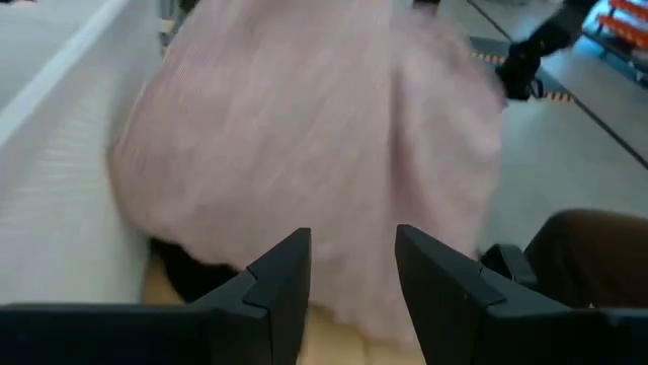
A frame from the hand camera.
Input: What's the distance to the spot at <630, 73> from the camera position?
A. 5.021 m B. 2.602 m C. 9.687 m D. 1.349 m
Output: B
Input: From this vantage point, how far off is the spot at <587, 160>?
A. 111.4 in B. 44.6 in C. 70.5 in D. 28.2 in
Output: C
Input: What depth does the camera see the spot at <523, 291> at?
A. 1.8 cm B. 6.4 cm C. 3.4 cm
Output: B
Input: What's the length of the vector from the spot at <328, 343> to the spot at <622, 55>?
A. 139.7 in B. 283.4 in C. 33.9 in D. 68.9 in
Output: A
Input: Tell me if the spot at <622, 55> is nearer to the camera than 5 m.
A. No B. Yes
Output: B
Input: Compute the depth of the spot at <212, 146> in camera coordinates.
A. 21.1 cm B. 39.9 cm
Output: A
